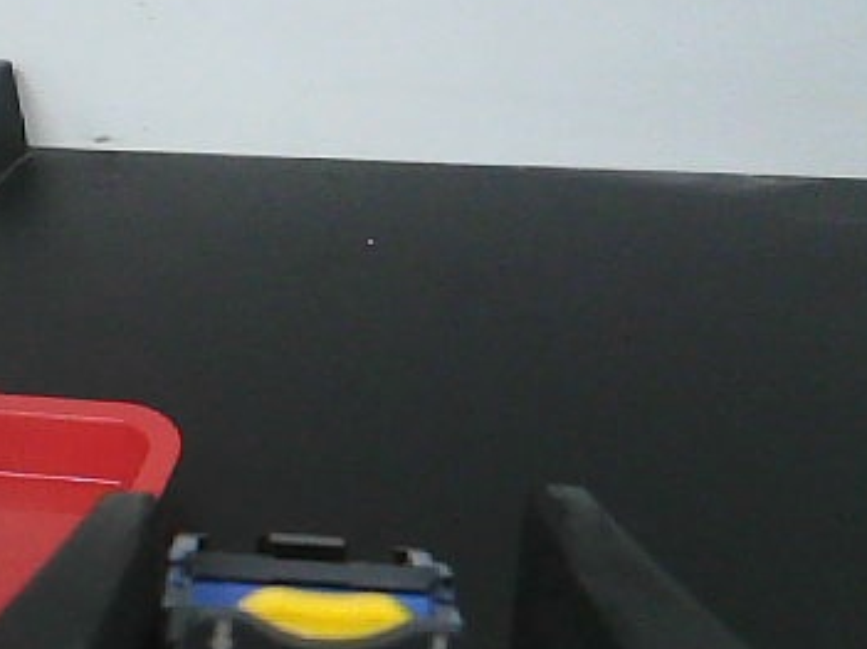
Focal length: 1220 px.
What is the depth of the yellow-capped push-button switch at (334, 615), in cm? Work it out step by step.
True span: about 1.3 cm
Edge pixels: (240, 609), (407, 620)
Apparent span = sqrt((407 - 240)^2 + (620 - 609)^2) = 167 px
Distance = focal length * true span / apparent span = 1220 * 1.3 / 167 = 9.5 cm
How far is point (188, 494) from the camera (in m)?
0.552
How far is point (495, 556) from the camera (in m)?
0.512
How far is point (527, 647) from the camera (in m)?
0.114
